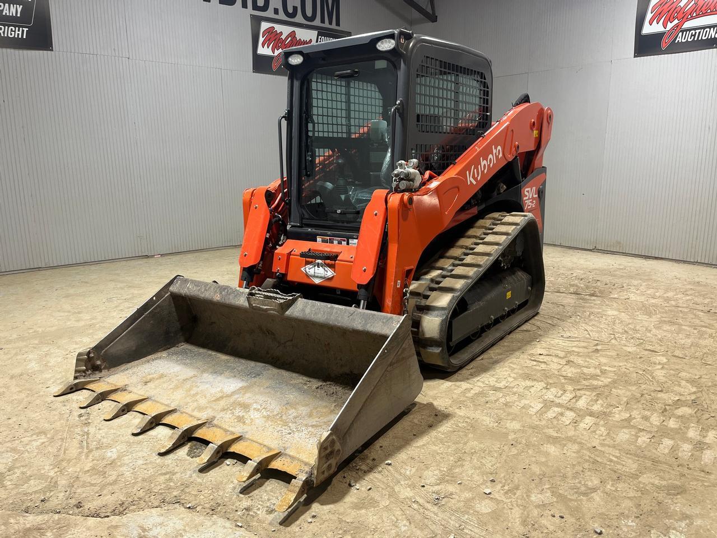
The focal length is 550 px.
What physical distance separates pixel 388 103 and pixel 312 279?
4.51 ft

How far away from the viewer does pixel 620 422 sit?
3.21 m

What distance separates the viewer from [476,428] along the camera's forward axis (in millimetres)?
3113

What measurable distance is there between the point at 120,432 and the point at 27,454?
1.46 feet

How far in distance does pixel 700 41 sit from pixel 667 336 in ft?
16.7

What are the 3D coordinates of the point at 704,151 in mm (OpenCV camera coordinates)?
(4851, -1654, 7754)

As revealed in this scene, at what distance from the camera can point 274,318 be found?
3537 mm

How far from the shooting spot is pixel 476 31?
10281 millimetres

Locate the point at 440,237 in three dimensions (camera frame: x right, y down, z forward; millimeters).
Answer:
(666, -257, 4488)

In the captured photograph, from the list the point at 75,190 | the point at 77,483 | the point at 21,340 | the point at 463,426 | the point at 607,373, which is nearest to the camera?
the point at 77,483

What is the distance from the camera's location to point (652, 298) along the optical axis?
5.95 m

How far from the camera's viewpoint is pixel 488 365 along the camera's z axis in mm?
4059

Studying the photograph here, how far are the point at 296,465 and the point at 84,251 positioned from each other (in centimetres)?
676

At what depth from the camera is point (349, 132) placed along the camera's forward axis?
13.9ft

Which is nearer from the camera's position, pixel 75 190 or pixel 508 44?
pixel 75 190

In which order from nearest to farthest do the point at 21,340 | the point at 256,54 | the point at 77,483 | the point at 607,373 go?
the point at 77,483 < the point at 607,373 < the point at 21,340 < the point at 256,54

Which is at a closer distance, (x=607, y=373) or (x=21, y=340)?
(x=607, y=373)

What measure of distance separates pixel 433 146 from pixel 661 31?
582cm

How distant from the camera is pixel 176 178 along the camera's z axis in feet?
28.9

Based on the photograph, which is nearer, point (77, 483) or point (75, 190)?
point (77, 483)

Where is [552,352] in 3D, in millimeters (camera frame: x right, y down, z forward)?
(1514, 655, 4324)

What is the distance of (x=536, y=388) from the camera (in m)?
3.66

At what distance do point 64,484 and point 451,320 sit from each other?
97.7 inches
